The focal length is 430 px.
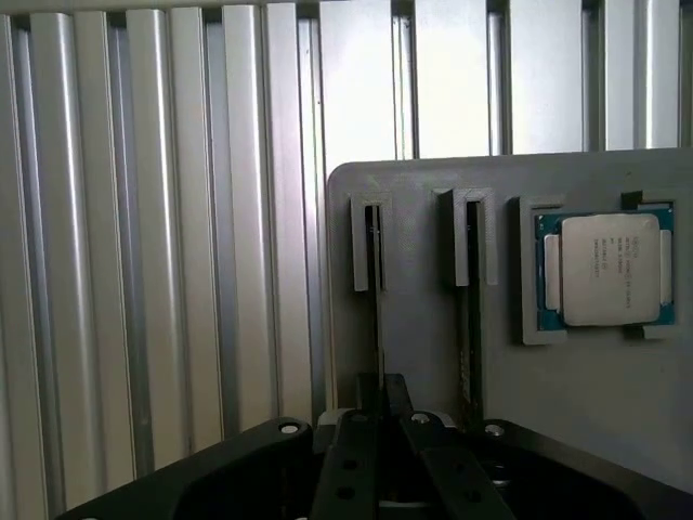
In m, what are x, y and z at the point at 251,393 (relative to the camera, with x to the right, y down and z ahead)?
(-0.041, 0.056, 0.184)

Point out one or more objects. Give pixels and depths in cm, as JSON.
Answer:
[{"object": "ram", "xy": [376, 293], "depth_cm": 16.2}, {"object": "slotted grey holder", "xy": [422, 367], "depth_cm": 17.6}, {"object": "processor chip", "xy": [602, 270], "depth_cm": 15.9}]

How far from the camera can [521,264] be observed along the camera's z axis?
0.165m

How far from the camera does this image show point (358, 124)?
0.179 metres

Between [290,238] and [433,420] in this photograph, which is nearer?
[433,420]

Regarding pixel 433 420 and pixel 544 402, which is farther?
pixel 544 402

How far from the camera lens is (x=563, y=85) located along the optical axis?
0.179 meters

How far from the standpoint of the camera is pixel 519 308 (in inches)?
6.78

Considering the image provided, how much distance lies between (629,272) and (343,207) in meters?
0.112

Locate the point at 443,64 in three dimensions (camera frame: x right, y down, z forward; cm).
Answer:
(4.1, -8.5, 17.9)

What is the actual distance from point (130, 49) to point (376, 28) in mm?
105

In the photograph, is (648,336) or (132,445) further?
(132,445)

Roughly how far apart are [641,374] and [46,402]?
25.6cm

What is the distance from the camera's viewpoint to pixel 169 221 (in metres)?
0.182

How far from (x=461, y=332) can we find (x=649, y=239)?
78 millimetres

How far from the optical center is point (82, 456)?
0.606 feet

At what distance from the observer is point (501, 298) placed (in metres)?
0.174

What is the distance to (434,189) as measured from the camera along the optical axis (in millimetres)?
173
